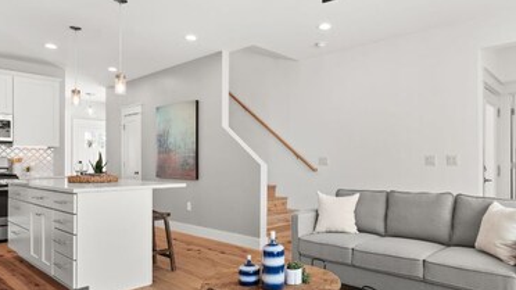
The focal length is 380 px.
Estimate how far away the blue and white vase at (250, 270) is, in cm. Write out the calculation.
Edge pixels: (248, 254), (248, 286)
Physical size: about 17.2 cm
Size in pixels = 286 - 254 = 32 px
Depth = focal length * physical size / size in pixels = 380 * 17.2 / 32 = 204.2 cm
